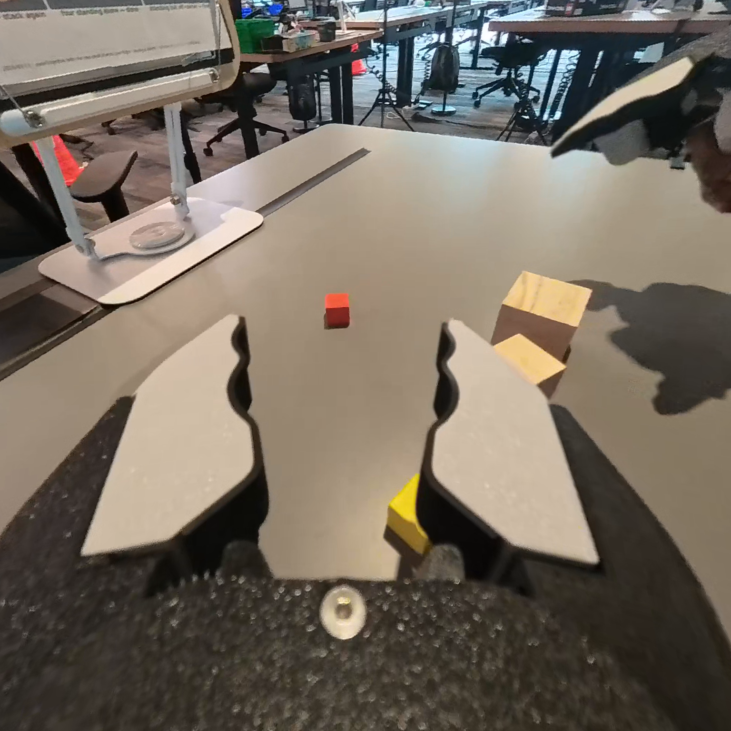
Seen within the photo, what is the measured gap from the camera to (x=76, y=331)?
0.336 meters

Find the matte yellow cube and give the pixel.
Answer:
(405, 512)

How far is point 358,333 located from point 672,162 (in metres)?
0.622

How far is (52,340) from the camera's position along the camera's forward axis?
0.326 meters

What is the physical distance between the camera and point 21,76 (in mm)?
259

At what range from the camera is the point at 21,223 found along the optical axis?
616 mm

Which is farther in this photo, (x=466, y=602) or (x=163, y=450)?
(x=163, y=450)

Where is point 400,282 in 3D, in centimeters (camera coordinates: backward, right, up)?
(-38.6, 3.4, 8.7)

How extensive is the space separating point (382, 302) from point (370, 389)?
0.110 meters

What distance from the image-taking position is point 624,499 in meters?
0.073

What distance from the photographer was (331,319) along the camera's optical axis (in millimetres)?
333

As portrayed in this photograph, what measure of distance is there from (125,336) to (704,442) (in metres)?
0.441

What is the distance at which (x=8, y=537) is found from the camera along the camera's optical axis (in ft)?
0.193

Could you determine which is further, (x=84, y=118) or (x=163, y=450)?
(x=84, y=118)

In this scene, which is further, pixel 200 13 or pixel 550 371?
pixel 200 13

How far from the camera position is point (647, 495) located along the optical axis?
0.233 metres

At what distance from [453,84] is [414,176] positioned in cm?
472.9

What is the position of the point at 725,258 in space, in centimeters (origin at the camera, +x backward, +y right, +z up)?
(-41.1, 37.0, 11.4)
